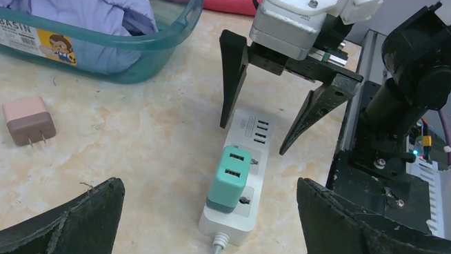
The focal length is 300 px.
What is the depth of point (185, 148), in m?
0.350
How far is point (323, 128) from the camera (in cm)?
41.3
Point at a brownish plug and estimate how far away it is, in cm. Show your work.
Location: (28, 119)
Edges: (23, 99), (35, 141)
Size in pixels = √((35 − 23)² + (141 − 99)²) = 44 px
Physical size ≈ 4.9 cm
Depth = focal length × physical size / size in pixels = 300 × 4.9 / 44 = 33.4 cm
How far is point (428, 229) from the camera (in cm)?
32.5
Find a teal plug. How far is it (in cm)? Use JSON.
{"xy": [229, 183], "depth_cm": 23.7}
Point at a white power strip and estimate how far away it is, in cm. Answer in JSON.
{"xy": [252, 124], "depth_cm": 34.8}
